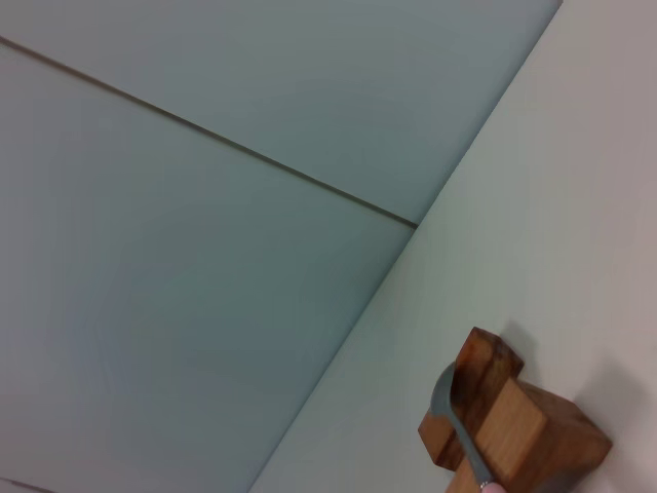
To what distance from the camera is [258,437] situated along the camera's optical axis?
0.564m

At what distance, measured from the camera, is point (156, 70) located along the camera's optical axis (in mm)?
407

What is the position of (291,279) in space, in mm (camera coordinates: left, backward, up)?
(35, -488, -25)

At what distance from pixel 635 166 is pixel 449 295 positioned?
5.51 inches

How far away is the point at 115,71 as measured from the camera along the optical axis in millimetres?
405

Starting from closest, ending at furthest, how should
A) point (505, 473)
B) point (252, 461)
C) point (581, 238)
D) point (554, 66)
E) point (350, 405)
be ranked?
point (505, 473) → point (581, 238) → point (554, 66) → point (350, 405) → point (252, 461)

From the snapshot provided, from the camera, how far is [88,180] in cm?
43.8

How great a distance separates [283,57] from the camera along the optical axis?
406 mm

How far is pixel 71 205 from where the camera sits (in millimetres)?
445

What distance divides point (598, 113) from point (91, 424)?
46.8 cm

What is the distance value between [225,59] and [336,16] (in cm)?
7.6

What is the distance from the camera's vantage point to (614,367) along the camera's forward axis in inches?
8.70

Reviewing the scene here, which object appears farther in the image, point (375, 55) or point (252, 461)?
point (252, 461)

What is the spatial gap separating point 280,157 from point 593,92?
211mm

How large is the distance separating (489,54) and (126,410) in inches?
15.97

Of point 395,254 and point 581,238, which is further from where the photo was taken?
point 395,254

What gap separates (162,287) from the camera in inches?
18.98

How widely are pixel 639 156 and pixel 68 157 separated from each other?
0.353 metres

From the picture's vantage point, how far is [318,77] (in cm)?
41.4

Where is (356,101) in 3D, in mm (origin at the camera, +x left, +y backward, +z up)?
(-15, -423, 100)

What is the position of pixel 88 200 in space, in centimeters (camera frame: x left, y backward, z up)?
(17.5, -44.5, 3.3)

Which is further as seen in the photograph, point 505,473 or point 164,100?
point 164,100

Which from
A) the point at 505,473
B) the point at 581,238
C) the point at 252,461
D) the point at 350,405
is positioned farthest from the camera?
the point at 252,461
